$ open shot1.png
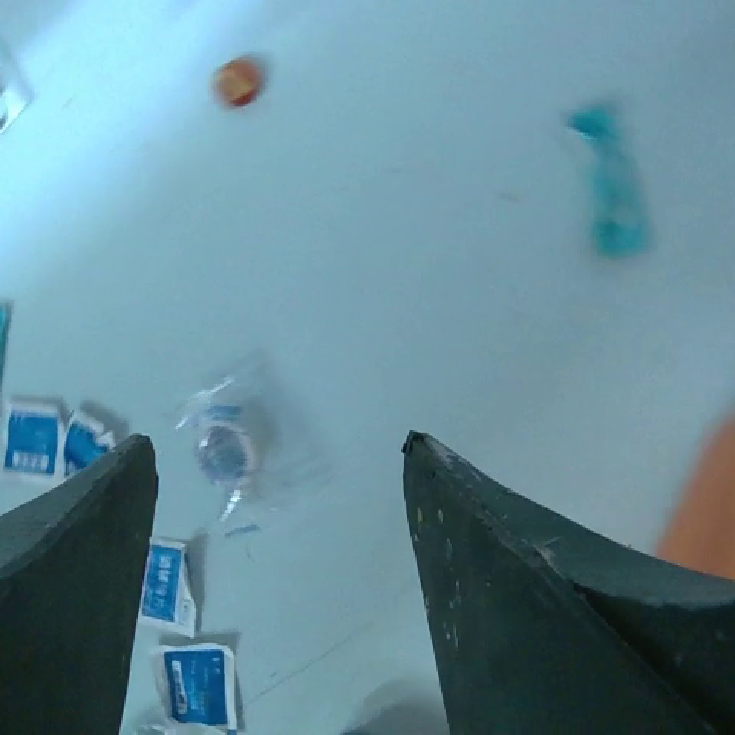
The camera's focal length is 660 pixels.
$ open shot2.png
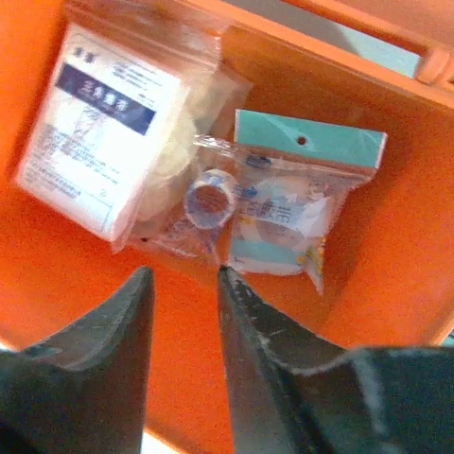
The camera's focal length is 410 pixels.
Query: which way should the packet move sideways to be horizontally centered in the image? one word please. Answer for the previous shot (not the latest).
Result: right
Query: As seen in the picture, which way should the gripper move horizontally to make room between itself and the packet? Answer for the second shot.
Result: right
